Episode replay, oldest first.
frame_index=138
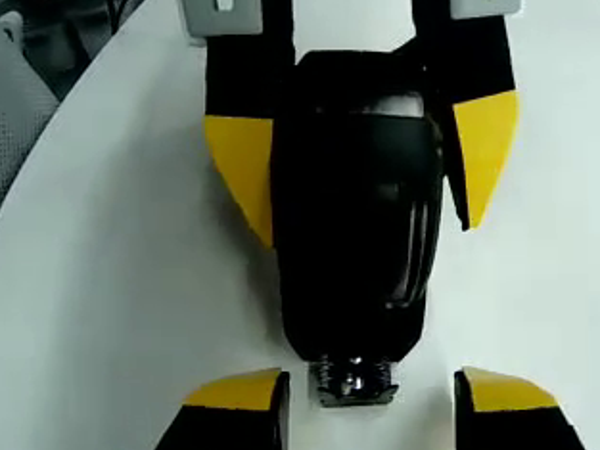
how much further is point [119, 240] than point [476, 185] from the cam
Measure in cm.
6.7 centimetres
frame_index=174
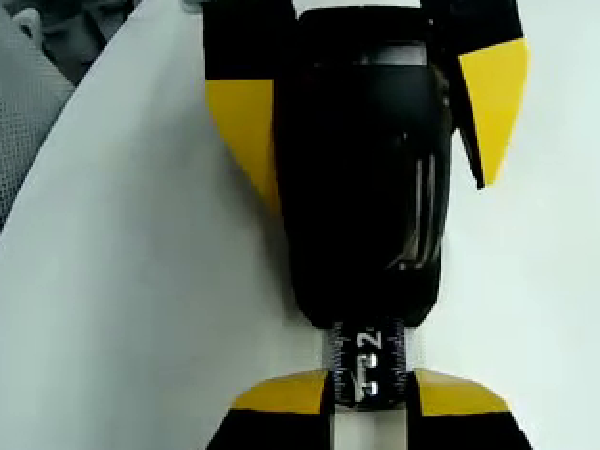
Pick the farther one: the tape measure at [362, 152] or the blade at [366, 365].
the blade
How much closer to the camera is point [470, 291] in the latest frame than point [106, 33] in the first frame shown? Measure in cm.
106.7 centimetres
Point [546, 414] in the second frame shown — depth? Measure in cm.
10.8 centimetres
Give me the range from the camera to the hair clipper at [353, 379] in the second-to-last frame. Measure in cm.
11.8 centimetres
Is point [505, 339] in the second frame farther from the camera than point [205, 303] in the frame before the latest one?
no
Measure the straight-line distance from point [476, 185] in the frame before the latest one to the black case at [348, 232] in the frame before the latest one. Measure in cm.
4.6 centimetres
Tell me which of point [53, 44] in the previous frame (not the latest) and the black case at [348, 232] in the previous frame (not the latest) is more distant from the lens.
point [53, 44] in the previous frame (not the latest)
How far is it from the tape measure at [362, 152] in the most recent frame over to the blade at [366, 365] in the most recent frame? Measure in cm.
6.9 centimetres
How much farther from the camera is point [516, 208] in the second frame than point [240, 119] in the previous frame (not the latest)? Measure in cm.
4.6 centimetres
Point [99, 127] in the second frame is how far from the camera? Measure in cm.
22.5 centimetres
